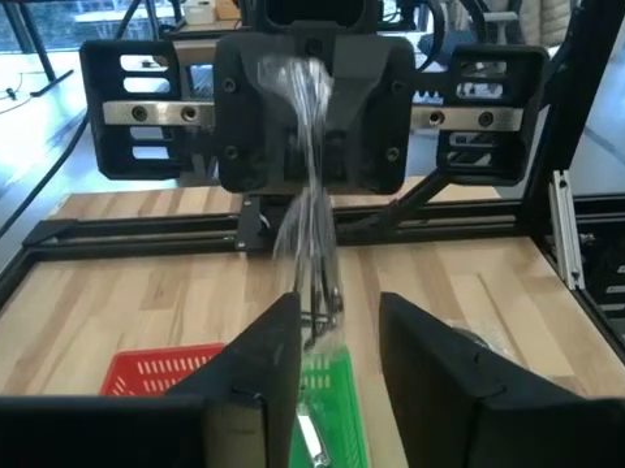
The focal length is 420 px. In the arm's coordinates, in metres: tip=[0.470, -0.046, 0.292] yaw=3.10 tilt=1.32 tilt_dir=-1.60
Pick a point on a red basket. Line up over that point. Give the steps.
Red basket: at (143, 371)
Where the gripper would land: below the picture
Error right in the picture: about -0.186 m
Error up in the picture: about 0.184 m
Picture right, in the arm's axes = (cos(yaw), sin(yaw)) = (cos(3.10), sin(3.10)) = (-0.999, 0.042)
Picture up, in the arm's axes = (-sin(yaw), cos(yaw)) = (-0.042, -0.999)
Move = error right * picture right + error up * picture up = -0.186 * (-0.999, 0.042) + 0.184 * (-0.042, -0.999) = (0.178, -0.192) m
Goal = tip + move = (0.470, -0.046) + (0.178, -0.192) = (0.648, -0.238) m
Distance to move = sqrt(0.178^2 + (-0.192)^2) = 0.262 m
Lined up before the move (within 0.02 m)? 0.262 >= 0.02, so no
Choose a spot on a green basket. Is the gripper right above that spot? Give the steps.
Green basket: at (328, 390)
Where the gripper would land: below the picture
Error right in the picture: about -0.007 m
Error up in the picture: about 0.176 m
Picture right, in the arm's axes = (cos(yaw), sin(yaw)) = (cos(3.10), sin(3.10)) = (-0.999, 0.042)
Picture up, in the arm's axes = (-sin(yaw), cos(yaw)) = (-0.042, -0.999)
Move = error right * picture right + error up * picture up = -0.007 * (-0.999, 0.042) + 0.176 * (-0.042, -0.999) = (0.000, -0.176) m
Goal = tip + move = (0.470, -0.046) + (0.000, -0.176) = (0.470, -0.222) m
Distance to move = sqrt(0.000^2 + (-0.176)^2) = 0.176 m
Lined up (within 0.02 m)? 0.176 >= 0.02, so no
